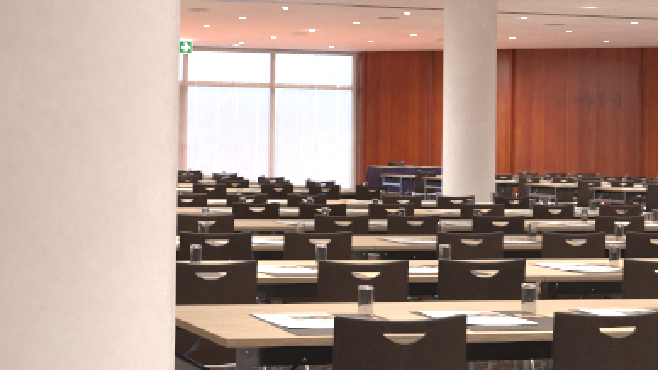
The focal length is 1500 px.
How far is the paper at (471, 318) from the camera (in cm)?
538.0
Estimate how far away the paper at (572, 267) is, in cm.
774.4
